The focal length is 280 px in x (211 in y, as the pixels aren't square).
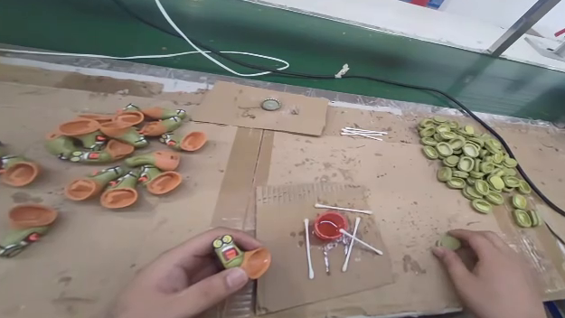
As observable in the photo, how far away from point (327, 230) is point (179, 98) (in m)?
0.34

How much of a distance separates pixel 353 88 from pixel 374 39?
328 mm

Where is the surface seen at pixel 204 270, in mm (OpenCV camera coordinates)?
(-62, 125, 308)

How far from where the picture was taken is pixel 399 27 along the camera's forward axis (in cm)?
74.7

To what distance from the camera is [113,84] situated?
0.48m

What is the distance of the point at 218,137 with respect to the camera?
0.44 metres

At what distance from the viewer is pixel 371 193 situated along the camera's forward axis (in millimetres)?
412

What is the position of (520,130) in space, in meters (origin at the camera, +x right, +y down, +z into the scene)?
(0.542, -0.074, 0.540)

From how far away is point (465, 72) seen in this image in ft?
2.69

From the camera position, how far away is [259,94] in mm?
487

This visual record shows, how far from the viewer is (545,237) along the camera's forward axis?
1.310 ft

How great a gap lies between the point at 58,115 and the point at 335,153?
1.212ft

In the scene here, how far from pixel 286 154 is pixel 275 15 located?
0.54m

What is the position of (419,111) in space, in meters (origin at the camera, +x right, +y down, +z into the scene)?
(0.281, -0.126, 0.531)

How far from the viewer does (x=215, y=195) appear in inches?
15.61

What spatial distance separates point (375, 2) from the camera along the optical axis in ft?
2.85
